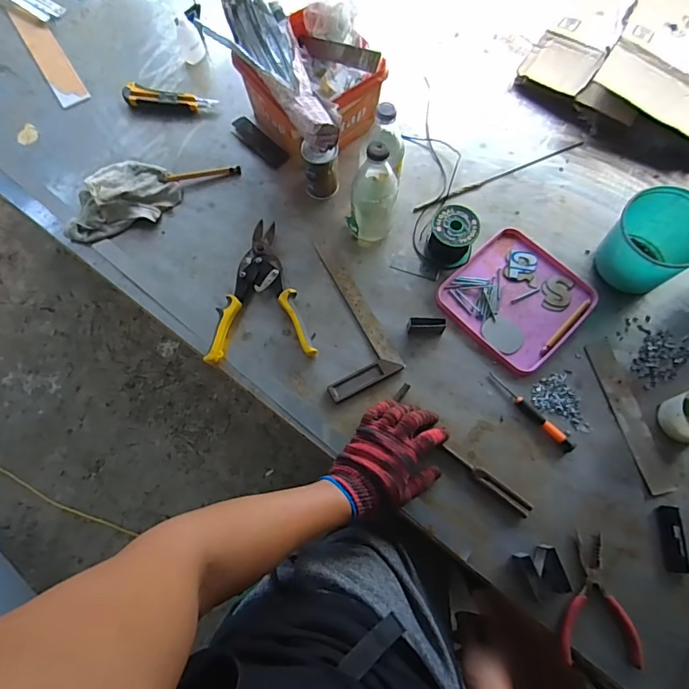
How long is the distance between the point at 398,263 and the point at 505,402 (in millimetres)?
267

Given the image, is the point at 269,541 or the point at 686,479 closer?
the point at 269,541

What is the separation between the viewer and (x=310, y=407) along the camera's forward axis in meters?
0.653

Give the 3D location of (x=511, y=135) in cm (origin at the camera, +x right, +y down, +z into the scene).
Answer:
(29.6, -36.9, 81.4)

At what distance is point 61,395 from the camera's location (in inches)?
56.46

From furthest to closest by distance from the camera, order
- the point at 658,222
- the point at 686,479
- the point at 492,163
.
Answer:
the point at 492,163, the point at 658,222, the point at 686,479

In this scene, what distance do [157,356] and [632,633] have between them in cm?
134.6

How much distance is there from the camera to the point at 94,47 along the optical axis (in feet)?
2.908

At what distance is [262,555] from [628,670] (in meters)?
0.462

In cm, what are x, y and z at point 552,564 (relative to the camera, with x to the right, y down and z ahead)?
(25.4, 26.9, 56.3)

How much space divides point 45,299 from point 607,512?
65.91 inches

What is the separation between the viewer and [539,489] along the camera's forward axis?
2.012 ft

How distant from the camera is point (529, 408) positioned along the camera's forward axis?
0.644 meters

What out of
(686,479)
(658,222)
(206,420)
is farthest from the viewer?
(206,420)

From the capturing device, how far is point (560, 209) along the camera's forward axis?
2.471 feet

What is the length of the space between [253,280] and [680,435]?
626 mm

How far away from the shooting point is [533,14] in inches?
34.86

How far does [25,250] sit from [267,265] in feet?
4.421

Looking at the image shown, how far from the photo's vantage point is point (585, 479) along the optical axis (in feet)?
2.037

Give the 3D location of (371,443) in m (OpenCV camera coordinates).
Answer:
(0.035, 0.127, 0.593)

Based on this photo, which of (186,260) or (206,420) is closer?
(186,260)

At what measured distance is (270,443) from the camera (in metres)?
1.390
